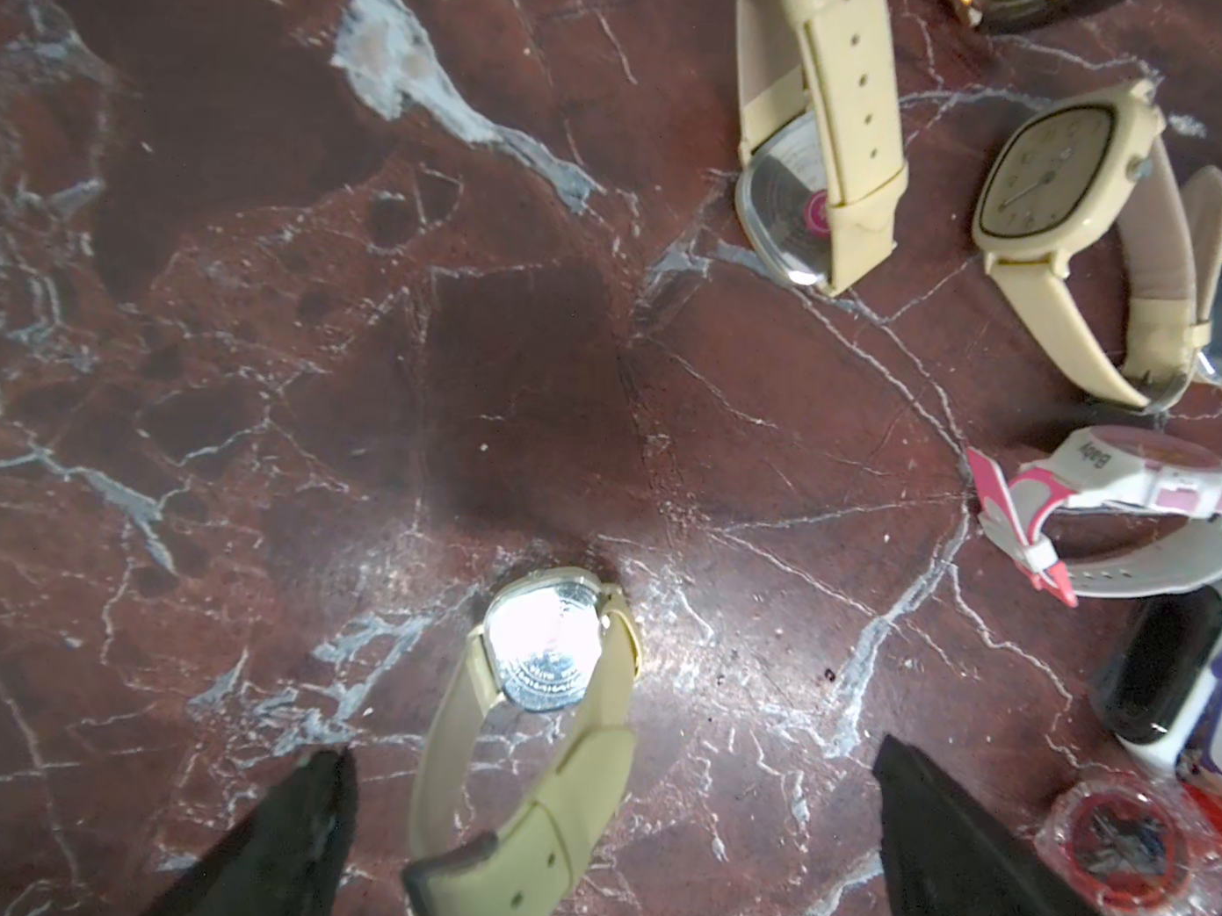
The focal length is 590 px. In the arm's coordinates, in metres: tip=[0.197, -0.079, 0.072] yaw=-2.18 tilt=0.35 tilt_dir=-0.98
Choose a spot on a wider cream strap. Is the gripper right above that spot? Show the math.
Wider cream strap: pixel (541, 863)
Where the gripper would land: (606, 729)
Gap right in the image ≈ -0.012 m
Gap up in the image ≈ -0.007 m
Image right, in the arm's axes = (cos(yaw), sin(yaw)) = (cos(-2.18), sin(-2.18)) = (-0.572, -0.820)
Image up, in the arm's axes = (-sin(yaw), cos(yaw)) = (0.820, -0.572)
Move = gap right * image right + gap up * image up = -0.012 * (-0.572, -0.820) + (-0.007) * (0.820, -0.572) = (0.001, 0.014) m
New position = tip + move = (0.197, -0.079) + (0.001, 0.014) = (0.198, -0.065) m
Distance to move = sqrt(0.001^2 + 0.014^2) = 0.014 m
Lined up (within 0.02 m)? 0.014 < 0.02, so yes
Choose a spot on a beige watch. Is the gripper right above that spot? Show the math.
Beige watch: pixel (1081, 171)
Where the gripper would land: (606, 729)
Gap right in the image ≈ 0.107 m
Gap up in the image ≈ 0.098 m
Image right, in the arm's axes = (cos(yaw), sin(yaw)) = (cos(-2.18), sin(-2.18)) = (-0.572, -0.820)
Image up, in the arm's axes = (-sin(yaw), cos(yaw)) = (0.820, -0.572)
Move = gap right * image right + gap up * image up = 0.107 * (-0.572, -0.820) + 0.098 * (0.820, -0.572) = (0.019, -0.144) m
New position = tip + move = (0.197, -0.079) + (0.019, -0.144) = (0.216, -0.223) m
Distance to move = sqrt(0.019^2 + (-0.144)^2) = 0.145 m
Lined up (within 0.02 m)? 0.145 >= 0.02, so no
